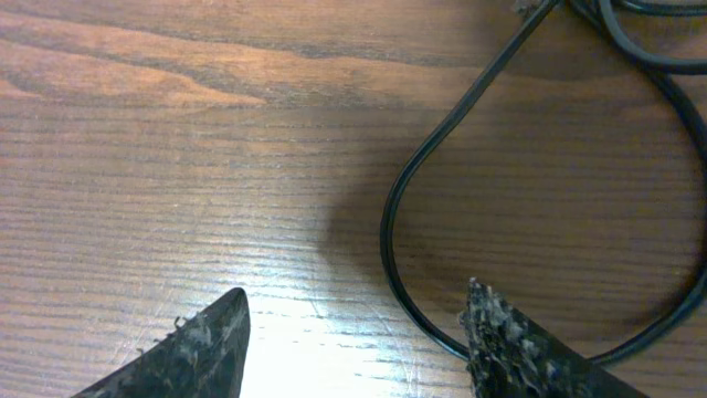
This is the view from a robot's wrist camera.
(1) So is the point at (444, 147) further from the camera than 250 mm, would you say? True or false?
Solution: False.
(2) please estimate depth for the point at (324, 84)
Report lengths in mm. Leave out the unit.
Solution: 145
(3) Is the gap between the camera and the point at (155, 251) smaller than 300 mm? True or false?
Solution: True.
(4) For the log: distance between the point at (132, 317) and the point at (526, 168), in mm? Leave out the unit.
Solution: 169
